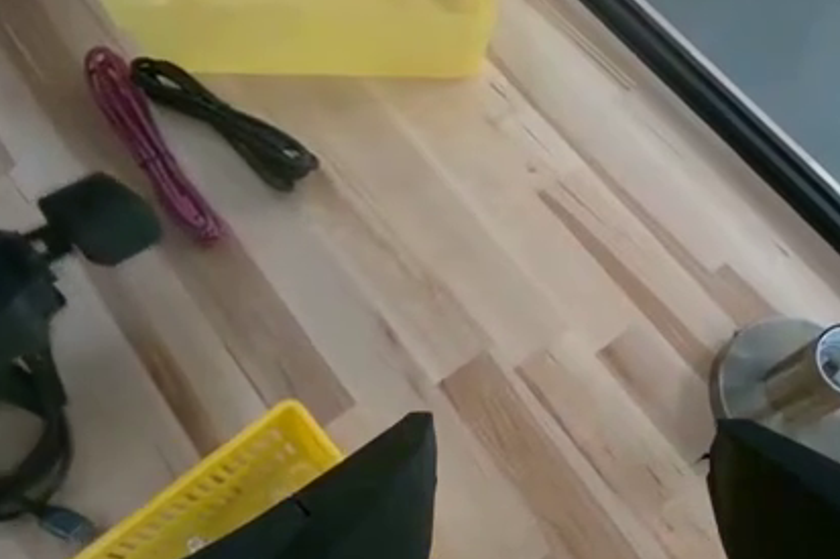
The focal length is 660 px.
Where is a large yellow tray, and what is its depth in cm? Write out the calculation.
Pixel: (293, 7)
Endpoints: (110, 17), (495, 17)
Apparent span = 495 - 110 = 385 px
Real span ≈ 25.2 cm
Depth = focal length · real span / apparent span = 660 · 25.2 / 385 = 43.2 cm
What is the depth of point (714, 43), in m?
1.717
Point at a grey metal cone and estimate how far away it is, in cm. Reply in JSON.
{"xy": [802, 370], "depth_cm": 36.3}
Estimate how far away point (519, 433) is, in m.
0.402
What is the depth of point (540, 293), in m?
0.437
